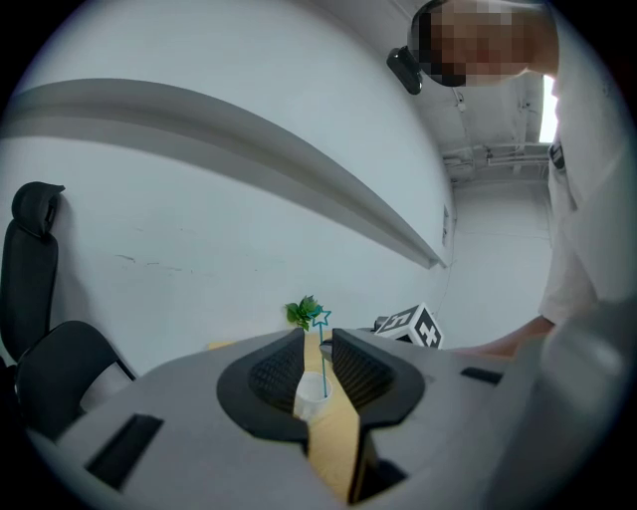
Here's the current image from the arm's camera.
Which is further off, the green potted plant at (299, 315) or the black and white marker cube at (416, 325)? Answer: the green potted plant
